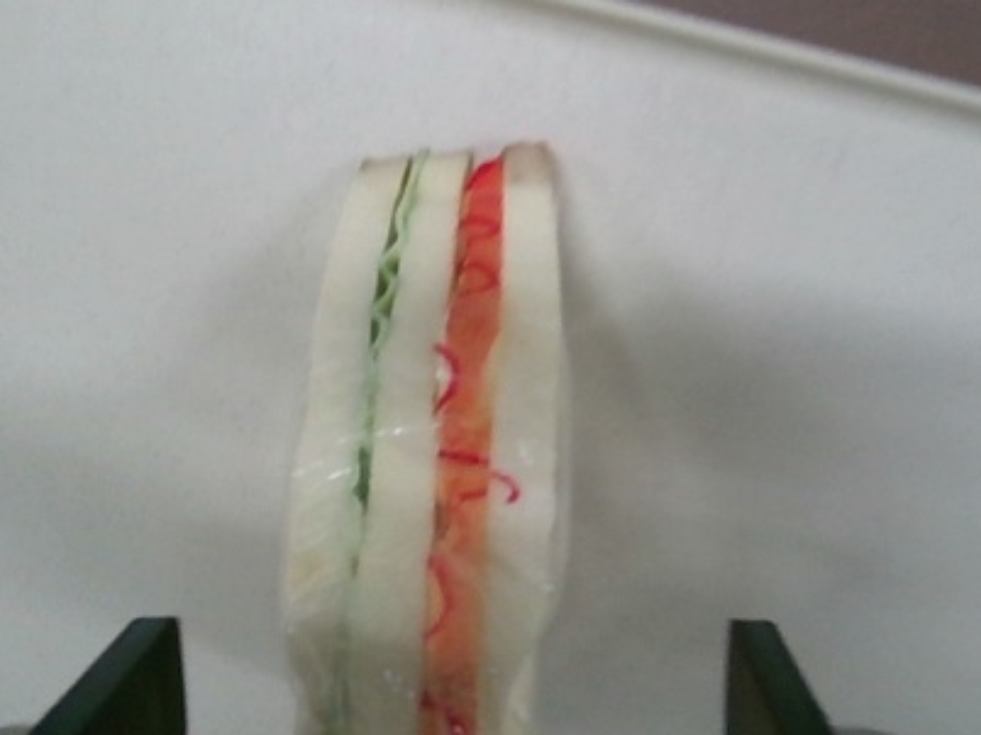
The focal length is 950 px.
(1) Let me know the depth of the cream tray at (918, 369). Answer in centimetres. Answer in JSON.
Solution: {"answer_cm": 23.3}
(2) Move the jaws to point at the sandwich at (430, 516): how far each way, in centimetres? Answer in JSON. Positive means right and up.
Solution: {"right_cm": -0.6, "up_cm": 1.8}
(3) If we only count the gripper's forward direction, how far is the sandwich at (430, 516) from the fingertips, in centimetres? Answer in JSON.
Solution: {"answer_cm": 1.0}
